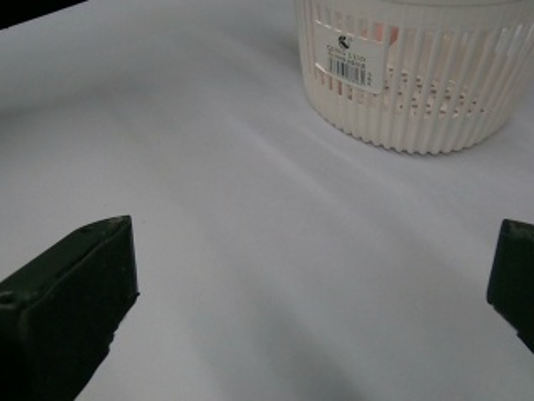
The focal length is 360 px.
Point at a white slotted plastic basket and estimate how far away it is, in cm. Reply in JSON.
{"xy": [453, 52], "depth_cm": 17.5}
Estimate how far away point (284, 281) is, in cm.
18.8
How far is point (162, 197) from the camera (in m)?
0.236
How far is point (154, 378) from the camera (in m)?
0.165
